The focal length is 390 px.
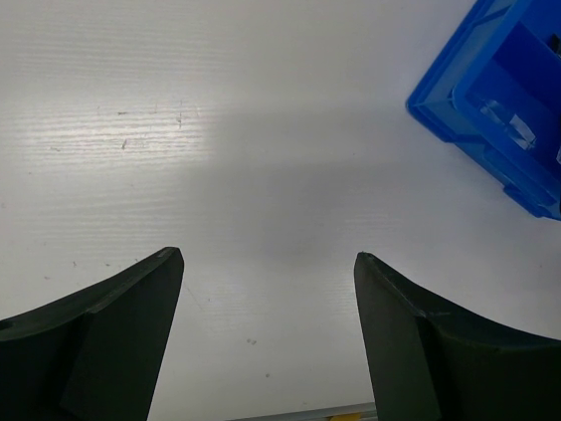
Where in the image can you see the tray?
(480, 110)

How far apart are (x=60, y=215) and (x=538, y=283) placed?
1.542 feet

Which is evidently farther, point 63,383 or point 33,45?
point 33,45

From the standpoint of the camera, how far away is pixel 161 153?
32.7cm

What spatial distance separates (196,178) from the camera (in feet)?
1.100

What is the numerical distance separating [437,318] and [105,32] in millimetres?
324

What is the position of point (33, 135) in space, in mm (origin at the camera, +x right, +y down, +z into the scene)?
(-197, -60, 310)

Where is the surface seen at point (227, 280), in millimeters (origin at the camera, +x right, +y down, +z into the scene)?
(-48, 63, 355)

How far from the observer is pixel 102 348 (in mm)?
87

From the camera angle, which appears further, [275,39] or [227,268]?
[227,268]

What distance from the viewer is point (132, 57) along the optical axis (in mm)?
311

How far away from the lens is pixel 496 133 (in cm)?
28.0

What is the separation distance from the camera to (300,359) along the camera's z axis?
38.1 cm

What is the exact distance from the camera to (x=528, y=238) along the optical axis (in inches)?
15.57

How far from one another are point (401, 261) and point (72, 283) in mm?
301

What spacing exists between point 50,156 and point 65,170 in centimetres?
1.5

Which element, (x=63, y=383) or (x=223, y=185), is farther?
(x=223, y=185)

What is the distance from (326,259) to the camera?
0.366 meters
